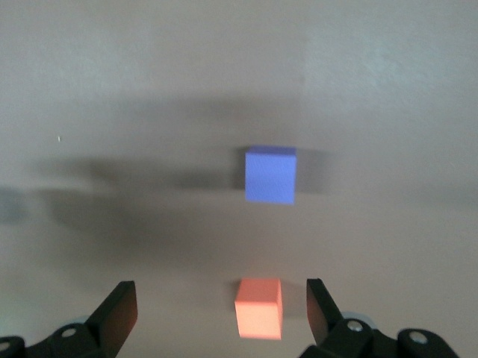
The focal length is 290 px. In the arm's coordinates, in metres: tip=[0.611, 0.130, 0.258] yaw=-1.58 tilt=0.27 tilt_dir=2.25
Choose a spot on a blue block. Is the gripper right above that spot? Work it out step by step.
Blue block: at (271, 165)
Where the gripper would land: (263, 183)
Gap right in the image ~ 0.009 m
Gap up in the image ~ 0.023 m
Image right, in the arm's axes = (cos(yaw), sin(yaw)) = (cos(-1.58), sin(-1.58)) = (-0.009, -1.000)
Image up, in the arm's axes = (-sin(yaw), cos(yaw)) = (1.000, -0.009)
Move = gap right * image right + gap up * image up = 0.009 * (-0.009, -1.000) + 0.023 * (1.000, -0.009) = (0.023, -0.009) m
New position = tip + move = (0.611, 0.130) + (0.023, -0.009) = (0.634, 0.121) m
Length of the move = sqrt(0.023**2 + (-0.009)**2) = 0.025 m
Lined up (within 0.02 m)? 0.025 >= 0.02, so no
